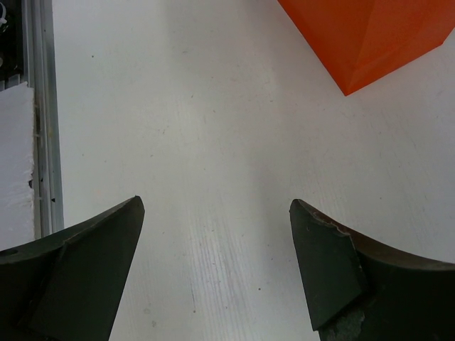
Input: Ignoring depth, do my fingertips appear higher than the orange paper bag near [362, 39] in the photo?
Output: no
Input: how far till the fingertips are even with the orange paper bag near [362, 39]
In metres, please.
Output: 0.137 metres
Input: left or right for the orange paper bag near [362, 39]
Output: right
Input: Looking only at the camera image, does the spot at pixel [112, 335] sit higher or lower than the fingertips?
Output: lower
